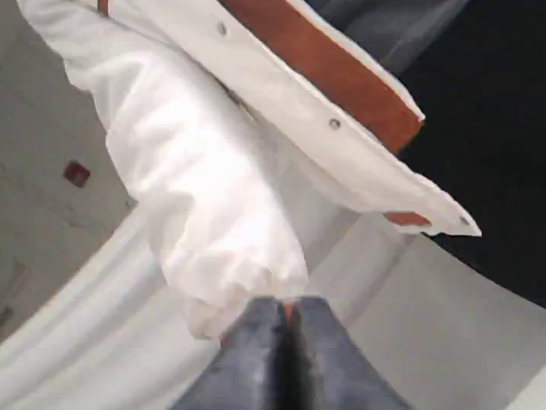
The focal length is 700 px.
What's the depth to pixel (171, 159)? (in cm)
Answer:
57.3
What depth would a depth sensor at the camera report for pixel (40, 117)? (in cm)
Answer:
476.0
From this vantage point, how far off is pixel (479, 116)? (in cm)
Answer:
64.2
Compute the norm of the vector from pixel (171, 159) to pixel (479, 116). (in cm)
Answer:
28.7
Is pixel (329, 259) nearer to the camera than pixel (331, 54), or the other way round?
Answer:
pixel (331, 54)
